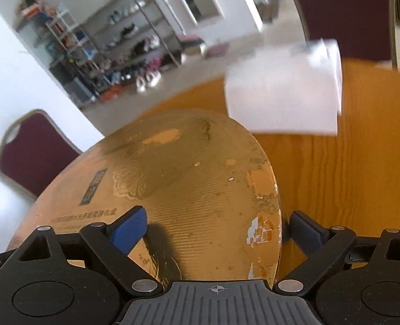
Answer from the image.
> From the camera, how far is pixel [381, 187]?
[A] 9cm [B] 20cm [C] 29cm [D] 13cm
[B]
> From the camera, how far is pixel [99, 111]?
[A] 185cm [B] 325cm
[B]
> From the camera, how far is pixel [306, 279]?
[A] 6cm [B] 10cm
[A]
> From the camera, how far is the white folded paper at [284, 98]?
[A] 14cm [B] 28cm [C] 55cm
[B]
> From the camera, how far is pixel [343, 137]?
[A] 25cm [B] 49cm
[A]
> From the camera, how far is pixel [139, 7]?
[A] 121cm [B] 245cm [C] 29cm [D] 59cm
[B]
